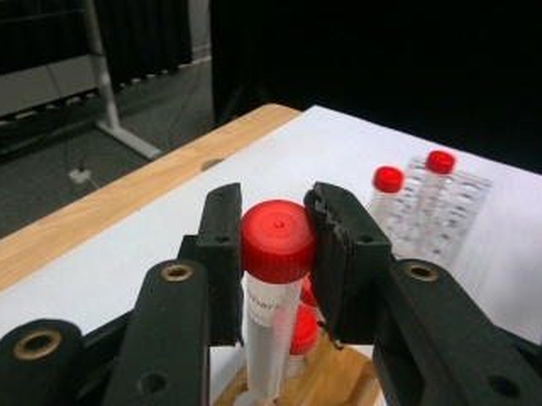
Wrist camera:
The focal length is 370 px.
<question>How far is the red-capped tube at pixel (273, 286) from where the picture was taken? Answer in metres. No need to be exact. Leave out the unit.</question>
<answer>0.09</answer>
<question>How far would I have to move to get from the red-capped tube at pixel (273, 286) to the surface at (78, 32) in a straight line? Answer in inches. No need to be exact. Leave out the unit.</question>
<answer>86</answer>
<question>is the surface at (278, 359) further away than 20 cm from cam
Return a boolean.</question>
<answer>False</answer>
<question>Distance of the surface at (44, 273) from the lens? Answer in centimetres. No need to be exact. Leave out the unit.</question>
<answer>34</answer>
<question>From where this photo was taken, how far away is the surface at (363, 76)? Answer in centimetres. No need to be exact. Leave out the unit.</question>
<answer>117</answer>
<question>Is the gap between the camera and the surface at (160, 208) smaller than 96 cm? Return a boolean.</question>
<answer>True</answer>
